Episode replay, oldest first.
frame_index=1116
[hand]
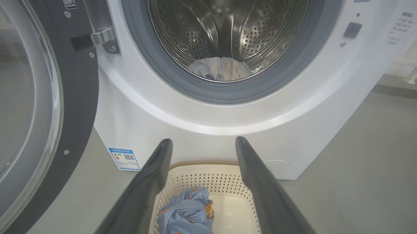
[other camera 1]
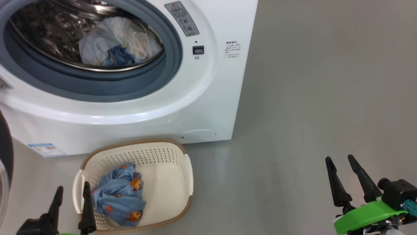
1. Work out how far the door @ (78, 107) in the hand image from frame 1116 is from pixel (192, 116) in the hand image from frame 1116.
It comes to 20.3 centimeters.
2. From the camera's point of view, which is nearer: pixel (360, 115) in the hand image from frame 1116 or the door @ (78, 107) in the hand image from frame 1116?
That's the door @ (78, 107) in the hand image from frame 1116.
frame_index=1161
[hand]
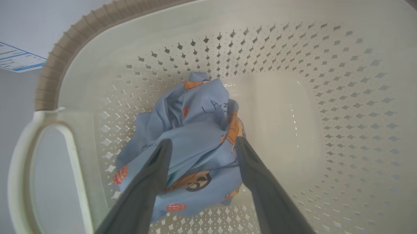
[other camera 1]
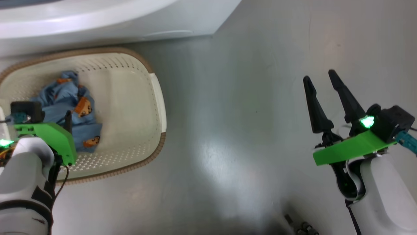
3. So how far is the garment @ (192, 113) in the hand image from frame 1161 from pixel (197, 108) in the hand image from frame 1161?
They're about 0.8 centimeters apart.
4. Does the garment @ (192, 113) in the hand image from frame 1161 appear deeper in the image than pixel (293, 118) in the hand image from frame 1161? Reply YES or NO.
NO
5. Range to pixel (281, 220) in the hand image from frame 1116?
It's roughly 5.9 centimeters from the lens.
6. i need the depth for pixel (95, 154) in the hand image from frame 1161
Approximately 14.9 centimeters.
